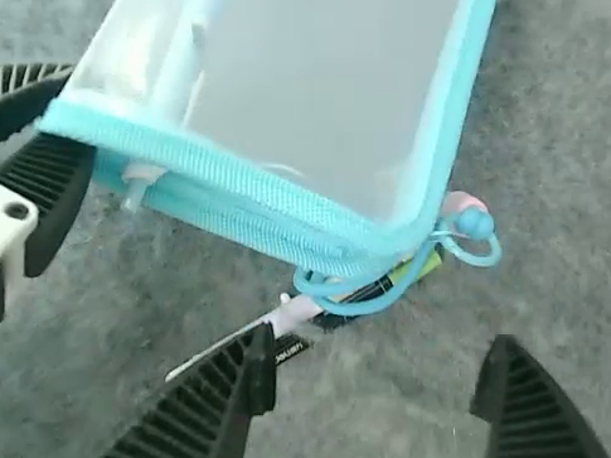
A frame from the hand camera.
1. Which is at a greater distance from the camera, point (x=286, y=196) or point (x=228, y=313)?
It's point (x=228, y=313).
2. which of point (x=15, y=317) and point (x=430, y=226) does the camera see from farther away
It would be point (x=15, y=317).
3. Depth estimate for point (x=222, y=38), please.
Close to 211 mm.
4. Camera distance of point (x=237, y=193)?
That's 176 mm.
